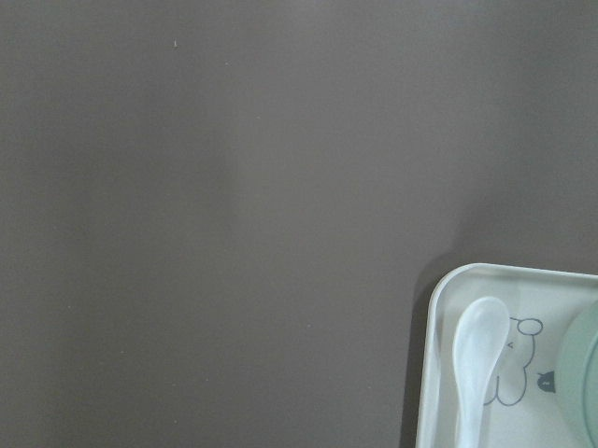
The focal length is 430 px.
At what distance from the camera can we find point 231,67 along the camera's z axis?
11.54 inches

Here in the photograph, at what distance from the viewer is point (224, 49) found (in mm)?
293

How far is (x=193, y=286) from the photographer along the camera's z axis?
0.940 ft

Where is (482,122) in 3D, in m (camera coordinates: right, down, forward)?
(0.131, -0.075, 0.311)

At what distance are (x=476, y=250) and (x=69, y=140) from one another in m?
0.285

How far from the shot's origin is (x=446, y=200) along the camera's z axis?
0.307 m

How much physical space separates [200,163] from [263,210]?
5.2 centimetres

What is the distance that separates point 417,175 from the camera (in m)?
0.305

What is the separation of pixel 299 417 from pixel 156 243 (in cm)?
15.0

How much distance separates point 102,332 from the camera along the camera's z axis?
27.9cm

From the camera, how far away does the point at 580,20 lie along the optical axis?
322mm

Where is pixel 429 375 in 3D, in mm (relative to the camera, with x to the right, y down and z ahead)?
(88, 102, 296)

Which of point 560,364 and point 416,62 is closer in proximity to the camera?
point 560,364

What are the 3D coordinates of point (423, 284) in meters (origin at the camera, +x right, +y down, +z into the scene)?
(0.087, 0.040, 0.303)

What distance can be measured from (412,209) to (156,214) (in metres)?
0.174

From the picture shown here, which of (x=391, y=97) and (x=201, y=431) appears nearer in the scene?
(x=201, y=431)

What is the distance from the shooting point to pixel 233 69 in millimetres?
293

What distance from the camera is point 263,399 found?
28.9cm

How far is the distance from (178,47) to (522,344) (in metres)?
0.315

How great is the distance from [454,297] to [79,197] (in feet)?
0.852
